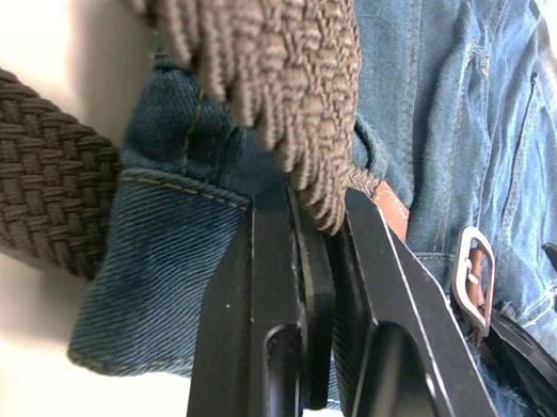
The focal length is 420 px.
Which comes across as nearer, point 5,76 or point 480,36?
point 5,76

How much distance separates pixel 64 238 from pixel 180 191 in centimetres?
2.8

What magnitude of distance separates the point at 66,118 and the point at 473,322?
7.58 inches

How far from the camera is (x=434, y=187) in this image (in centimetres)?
19.5

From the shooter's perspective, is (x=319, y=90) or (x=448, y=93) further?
(x=448, y=93)

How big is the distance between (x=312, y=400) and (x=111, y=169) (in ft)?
0.22

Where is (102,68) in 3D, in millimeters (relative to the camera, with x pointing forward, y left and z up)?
(99, 42, 34)

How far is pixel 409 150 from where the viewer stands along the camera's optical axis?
187mm

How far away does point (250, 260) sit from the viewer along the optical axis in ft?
0.22

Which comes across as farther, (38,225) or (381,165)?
(381,165)

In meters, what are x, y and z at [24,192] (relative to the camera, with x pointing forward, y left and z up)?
(0.089, 0.054, 0.003)

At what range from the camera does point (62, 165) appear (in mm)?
93

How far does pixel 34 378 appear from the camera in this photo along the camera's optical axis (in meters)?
0.09

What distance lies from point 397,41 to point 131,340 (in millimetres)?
159

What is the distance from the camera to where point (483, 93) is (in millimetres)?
231

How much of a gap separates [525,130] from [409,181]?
16.6 centimetres

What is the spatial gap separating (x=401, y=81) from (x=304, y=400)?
0.15m

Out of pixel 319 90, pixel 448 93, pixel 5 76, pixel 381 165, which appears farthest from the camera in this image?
pixel 448 93

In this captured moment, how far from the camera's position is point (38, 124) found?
0.09m

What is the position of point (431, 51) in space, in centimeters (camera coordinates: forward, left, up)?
(19.6, -7.3, 7.5)

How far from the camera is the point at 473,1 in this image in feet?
0.73

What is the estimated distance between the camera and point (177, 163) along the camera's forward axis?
0.314ft

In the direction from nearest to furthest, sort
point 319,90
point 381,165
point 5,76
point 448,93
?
point 319,90 → point 5,76 → point 381,165 → point 448,93
